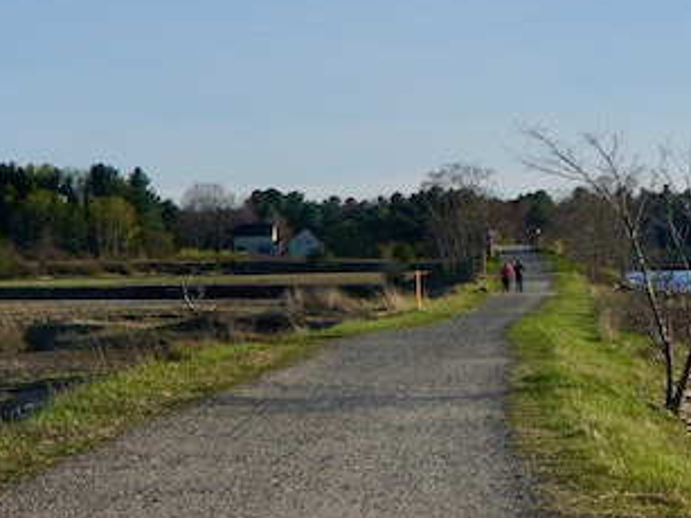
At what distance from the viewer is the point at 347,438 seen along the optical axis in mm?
15090

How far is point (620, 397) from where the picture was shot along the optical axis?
66.6 feet

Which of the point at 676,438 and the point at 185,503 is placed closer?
the point at 185,503

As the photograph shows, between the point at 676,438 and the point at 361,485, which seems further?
the point at 676,438

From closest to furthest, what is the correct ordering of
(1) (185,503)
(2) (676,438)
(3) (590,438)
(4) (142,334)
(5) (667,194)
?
(1) (185,503), (3) (590,438), (2) (676,438), (5) (667,194), (4) (142,334)

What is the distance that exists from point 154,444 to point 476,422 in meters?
3.67

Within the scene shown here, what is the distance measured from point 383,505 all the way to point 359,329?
70.6 ft

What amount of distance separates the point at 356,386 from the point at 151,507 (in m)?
9.37

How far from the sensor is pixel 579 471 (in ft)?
41.7

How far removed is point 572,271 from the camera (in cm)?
7449

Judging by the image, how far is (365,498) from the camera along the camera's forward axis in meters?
11.5

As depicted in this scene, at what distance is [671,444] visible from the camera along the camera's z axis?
1658 cm

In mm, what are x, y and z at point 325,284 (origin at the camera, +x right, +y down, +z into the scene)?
(-823, 1054, 60098)

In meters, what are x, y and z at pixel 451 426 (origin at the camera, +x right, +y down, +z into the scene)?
(1.11, 1.78, 16.02)

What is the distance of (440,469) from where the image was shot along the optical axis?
42.7 ft

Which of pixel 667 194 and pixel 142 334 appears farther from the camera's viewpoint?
pixel 142 334

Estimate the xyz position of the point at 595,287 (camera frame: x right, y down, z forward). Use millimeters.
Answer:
(9001, 1076, 55700)

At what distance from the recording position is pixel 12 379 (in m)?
26.7

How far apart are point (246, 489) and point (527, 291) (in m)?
44.7

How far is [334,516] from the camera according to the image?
1075 cm

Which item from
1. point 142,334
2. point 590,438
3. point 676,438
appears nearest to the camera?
point 590,438

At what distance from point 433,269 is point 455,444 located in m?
60.5

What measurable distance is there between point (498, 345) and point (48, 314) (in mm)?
27856
